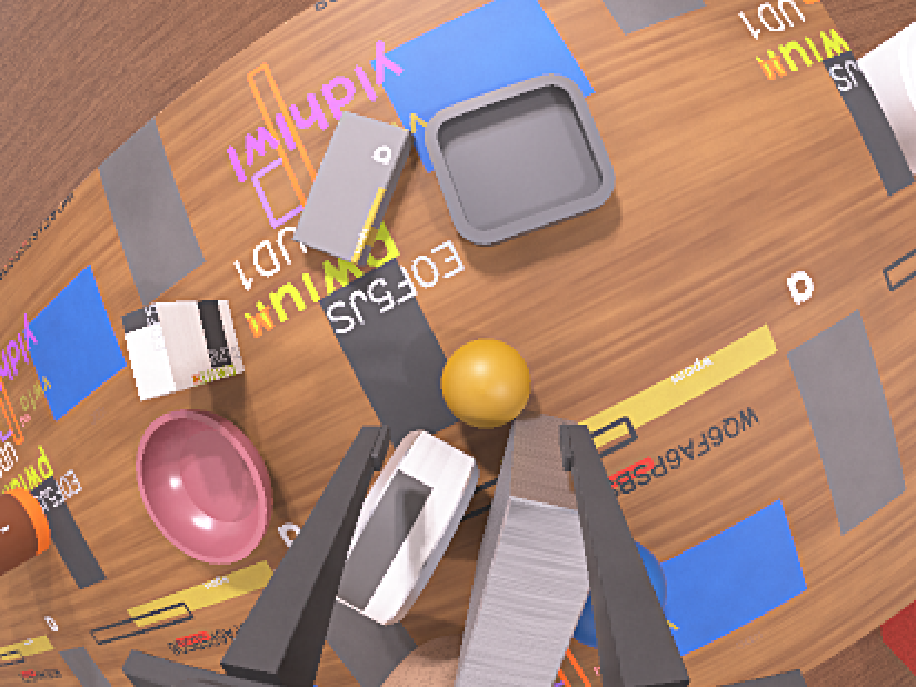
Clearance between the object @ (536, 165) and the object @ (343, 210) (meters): 0.008 meters
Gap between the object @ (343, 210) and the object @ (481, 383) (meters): 0.062 meters
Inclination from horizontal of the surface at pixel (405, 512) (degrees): 36 deg
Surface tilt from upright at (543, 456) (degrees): 0 deg
